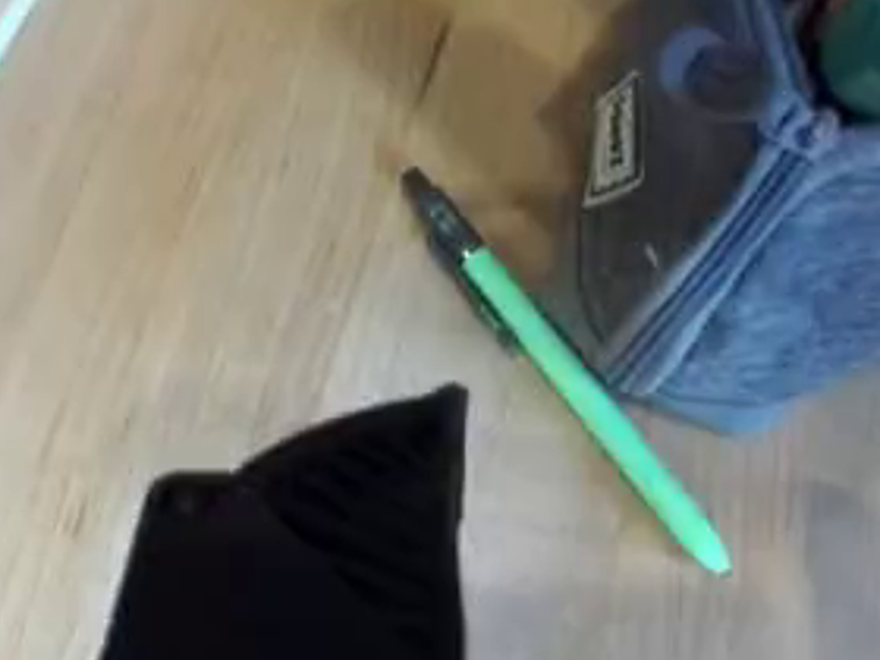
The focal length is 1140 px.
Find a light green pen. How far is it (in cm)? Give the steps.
Pixel: (498, 297)
Edge pixels: (403, 182), (722, 571)
Size in the image = √((722 - 403)² + (571 - 182)²) = 503 px
Real size ≈ 14.5 cm
Distance from the camera = focal length · real size / size in the image = 1140 · 14.5 / 503 = 32.9 cm
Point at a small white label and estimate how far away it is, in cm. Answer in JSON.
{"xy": [601, 193], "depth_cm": 30.4}
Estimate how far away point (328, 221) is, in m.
0.347
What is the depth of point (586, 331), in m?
0.334
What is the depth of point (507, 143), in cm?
35.3
